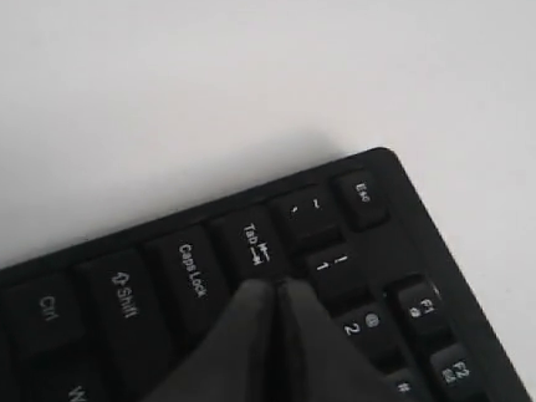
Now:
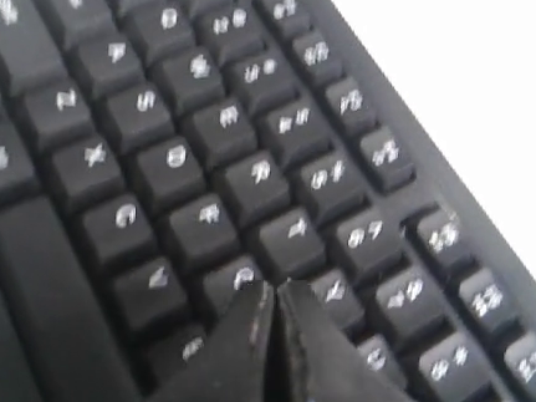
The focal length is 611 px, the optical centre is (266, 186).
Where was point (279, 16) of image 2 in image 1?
[416, 318]
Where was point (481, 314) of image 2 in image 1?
out of view
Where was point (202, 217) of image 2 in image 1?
out of view
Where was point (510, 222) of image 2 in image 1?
out of view
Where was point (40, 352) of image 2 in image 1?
out of view
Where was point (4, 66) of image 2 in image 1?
[118, 381]
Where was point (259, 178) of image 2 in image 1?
out of view
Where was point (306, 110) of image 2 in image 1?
out of view
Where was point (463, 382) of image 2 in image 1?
out of view
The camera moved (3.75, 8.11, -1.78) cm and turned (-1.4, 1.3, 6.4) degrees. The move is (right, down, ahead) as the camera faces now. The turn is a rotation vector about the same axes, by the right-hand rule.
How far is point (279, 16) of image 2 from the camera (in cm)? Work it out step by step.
In image 1: (416, 318)
Lens distortion: small
Corrected for the turn = (416, 318) rotated by (1.4, -1.3, -6.4) degrees = (414, 285)
Parallax in y = 285 - 16 = 269 px
Pixels from centre = 285 - 186 = 99 px
Depth = (focal length * move down - pixels from centre * move ahead) / parallax = (611 * 8.11 - 99 * (-1.78)) / 269 = (4955.21 - (-176.22)) / 269 = 5131.43 / 269 = 19.1 cm
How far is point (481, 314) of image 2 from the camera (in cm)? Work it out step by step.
In image 1: out of view, so can't triangulate
Estimated depth ≈ 15.9 cm
